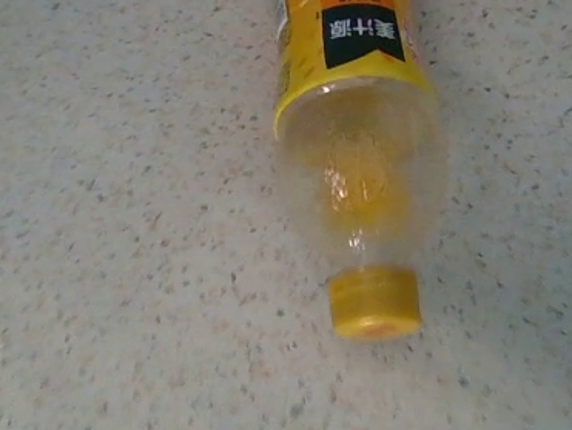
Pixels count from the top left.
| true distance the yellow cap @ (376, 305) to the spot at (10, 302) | 17 cm. |
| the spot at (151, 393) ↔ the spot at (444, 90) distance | 18 cm. |
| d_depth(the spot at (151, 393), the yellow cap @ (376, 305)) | 4 cm. |
